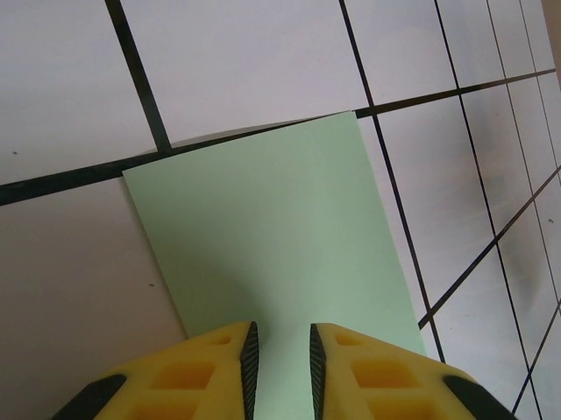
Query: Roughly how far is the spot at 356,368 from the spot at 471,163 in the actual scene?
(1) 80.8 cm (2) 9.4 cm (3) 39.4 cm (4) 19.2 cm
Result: 4
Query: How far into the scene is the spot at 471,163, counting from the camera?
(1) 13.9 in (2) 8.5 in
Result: 2
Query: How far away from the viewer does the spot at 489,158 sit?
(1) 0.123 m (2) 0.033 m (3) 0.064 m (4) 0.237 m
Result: 4
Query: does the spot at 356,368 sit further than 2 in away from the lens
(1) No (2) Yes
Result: 2
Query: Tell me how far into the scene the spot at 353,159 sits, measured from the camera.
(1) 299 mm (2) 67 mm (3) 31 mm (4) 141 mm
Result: 4
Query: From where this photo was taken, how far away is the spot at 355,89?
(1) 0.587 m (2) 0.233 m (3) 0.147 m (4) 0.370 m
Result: 3
